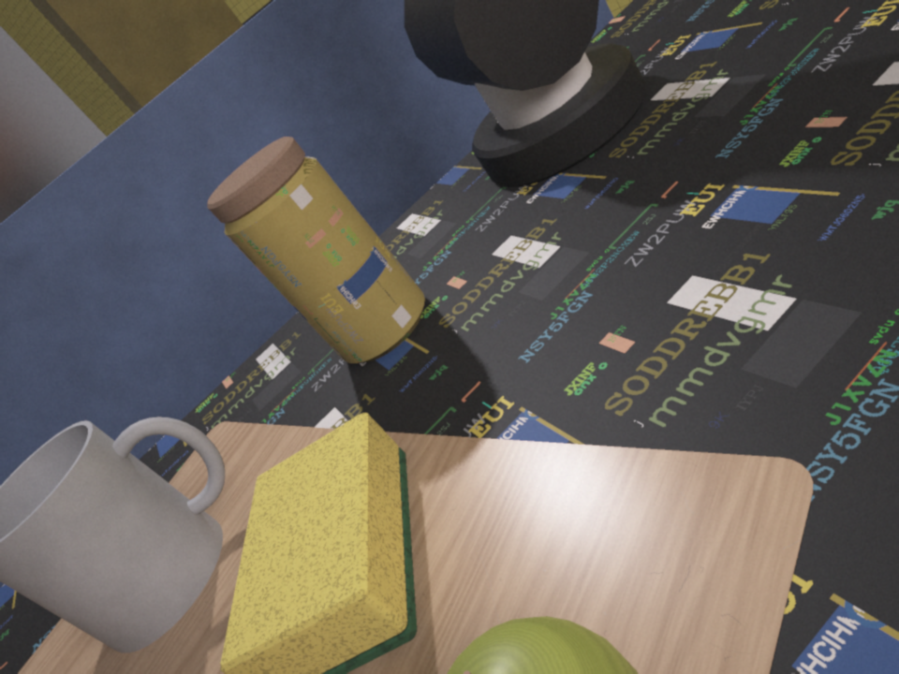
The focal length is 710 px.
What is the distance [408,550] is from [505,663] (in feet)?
0.453

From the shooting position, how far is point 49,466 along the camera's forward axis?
42.0 cm

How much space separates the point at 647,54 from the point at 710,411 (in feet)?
1.331

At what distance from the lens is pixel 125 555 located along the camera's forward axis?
0.371 metres

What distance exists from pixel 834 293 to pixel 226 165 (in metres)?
0.647

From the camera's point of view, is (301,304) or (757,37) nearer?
(301,304)

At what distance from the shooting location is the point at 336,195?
435 millimetres

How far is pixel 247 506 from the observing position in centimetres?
43.5

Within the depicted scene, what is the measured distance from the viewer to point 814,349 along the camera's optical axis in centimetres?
27.3

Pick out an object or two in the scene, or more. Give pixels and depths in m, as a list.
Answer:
- sponge (326,559): 0.294 m

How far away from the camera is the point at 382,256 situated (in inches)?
17.96

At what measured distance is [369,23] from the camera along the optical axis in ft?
2.628

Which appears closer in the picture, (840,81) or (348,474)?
(348,474)

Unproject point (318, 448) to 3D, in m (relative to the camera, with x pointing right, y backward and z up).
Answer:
(-0.067, -0.361, -0.057)

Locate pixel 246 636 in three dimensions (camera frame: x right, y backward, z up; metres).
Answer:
(-0.083, -0.288, -0.122)

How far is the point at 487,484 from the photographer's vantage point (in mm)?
325

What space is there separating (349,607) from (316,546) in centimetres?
4.2

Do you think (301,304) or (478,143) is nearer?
(301,304)
